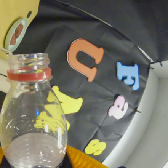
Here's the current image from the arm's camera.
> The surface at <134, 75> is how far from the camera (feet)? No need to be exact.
5 feet.
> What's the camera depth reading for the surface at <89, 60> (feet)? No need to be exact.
Estimated at 3 feet.
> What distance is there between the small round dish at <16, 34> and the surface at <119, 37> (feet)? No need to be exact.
It's about 3 feet.
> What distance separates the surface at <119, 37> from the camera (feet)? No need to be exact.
Somewhere near 4 feet.
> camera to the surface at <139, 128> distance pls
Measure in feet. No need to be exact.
About 5 feet.
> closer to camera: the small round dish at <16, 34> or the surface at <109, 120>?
The small round dish at <16, 34> is closer to the camera.
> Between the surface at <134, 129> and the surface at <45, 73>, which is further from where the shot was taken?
The more distant is the surface at <134, 129>.
